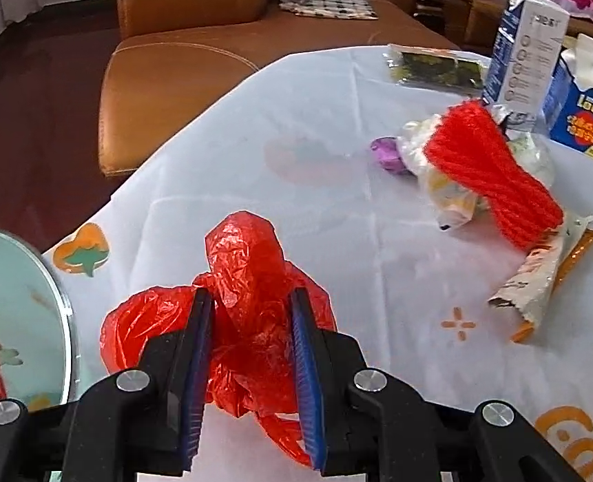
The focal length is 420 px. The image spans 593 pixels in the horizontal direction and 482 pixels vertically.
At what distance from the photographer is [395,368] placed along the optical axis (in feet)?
0.64

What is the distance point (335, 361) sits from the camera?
9.2 centimetres

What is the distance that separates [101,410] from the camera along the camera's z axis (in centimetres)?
6.9

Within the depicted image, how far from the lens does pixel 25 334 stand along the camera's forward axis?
29.5 cm

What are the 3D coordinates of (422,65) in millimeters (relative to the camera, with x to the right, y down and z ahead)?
(133, -174, 395)

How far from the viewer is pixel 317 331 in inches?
3.92

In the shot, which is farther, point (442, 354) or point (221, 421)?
point (442, 354)

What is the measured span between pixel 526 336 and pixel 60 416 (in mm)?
230

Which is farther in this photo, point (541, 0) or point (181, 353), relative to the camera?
point (541, 0)

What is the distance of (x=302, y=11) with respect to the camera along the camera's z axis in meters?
1.18

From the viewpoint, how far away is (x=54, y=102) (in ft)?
4.89

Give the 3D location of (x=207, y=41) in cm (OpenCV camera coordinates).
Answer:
(-21.3, -49.0, 94.9)

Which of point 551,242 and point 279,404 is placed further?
point 551,242

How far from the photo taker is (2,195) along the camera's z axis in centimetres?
110.3

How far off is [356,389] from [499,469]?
33mm

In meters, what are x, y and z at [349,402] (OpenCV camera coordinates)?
(0.011, 0.032, 0.081)

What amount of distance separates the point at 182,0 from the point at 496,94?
95.2 cm

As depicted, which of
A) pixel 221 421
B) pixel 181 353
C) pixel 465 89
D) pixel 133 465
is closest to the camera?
pixel 133 465

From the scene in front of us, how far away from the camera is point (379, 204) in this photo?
0.901 ft

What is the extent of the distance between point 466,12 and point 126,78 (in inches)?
66.49

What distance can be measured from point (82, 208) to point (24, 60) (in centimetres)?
135.7

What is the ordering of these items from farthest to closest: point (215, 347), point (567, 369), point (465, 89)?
point (465, 89), point (567, 369), point (215, 347)

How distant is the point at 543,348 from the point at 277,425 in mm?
168
